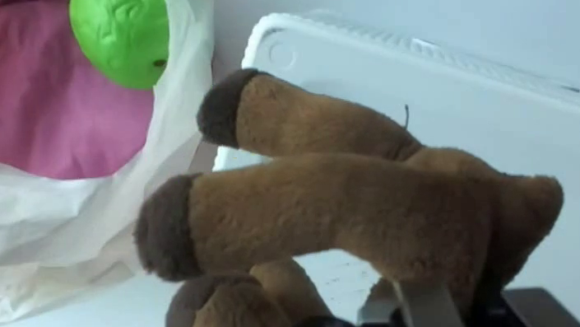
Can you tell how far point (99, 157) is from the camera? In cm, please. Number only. 44.9
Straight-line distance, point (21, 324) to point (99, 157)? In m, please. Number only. 0.235
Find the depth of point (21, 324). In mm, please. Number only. 581
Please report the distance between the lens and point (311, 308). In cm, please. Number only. 15.8
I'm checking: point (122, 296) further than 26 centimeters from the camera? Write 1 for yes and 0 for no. 1
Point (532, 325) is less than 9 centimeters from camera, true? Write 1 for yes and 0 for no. 0
